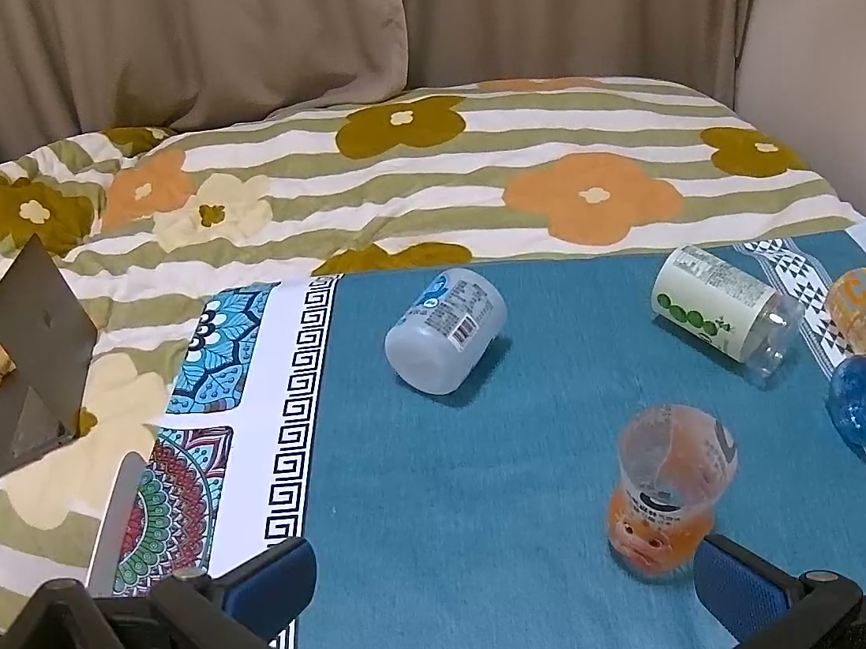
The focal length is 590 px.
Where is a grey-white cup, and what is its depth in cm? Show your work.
Position in the image: (445, 332)
Opposite edges: (405, 382), (488, 281)
Size in pixels = √((488 - 405)² + (382 - 281)²) = 131 px
True size ≈ 9.2 cm
Distance from the camera = focal length · true size / size in pixels = 590 · 9.2 / 131 = 41.4 cm
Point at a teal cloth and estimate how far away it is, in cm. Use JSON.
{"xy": [485, 492], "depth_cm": 37.2}
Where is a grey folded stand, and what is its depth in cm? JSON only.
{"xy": [35, 365], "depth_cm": 61.7}
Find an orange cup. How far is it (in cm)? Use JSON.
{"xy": [666, 492], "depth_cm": 26.4}
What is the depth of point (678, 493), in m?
0.264
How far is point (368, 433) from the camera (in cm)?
40.7
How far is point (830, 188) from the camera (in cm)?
87.0
